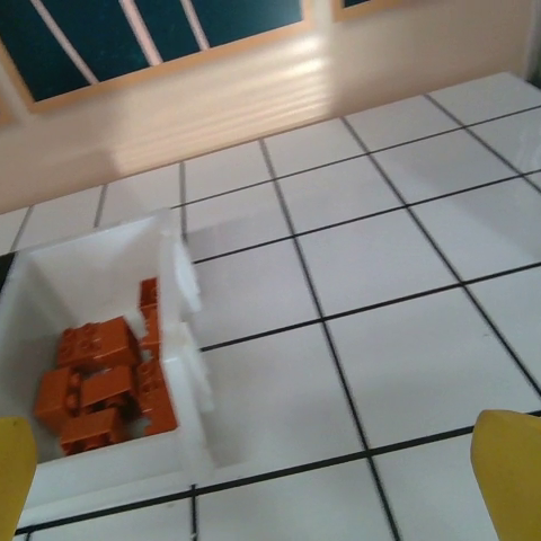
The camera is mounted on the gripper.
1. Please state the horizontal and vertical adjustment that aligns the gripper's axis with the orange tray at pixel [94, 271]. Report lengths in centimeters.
Move 11.4 cm to the left and 7.6 cm down.
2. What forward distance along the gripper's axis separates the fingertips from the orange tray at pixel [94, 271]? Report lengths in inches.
About 9.3 in, forward only.
